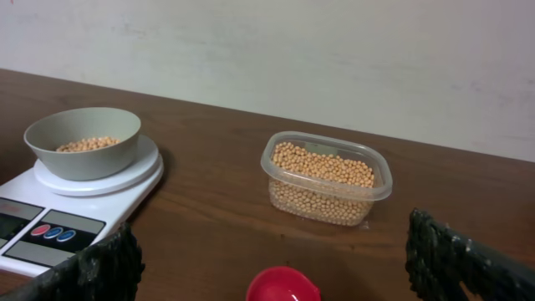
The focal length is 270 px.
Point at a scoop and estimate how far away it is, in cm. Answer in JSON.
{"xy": [281, 284], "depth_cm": 24.0}
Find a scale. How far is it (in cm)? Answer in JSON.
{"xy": [60, 213], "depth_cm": 28.5}
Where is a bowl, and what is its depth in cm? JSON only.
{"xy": [71, 125], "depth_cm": 35.3}
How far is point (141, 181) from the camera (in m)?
0.34
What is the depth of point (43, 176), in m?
0.31
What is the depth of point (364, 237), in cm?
33.7
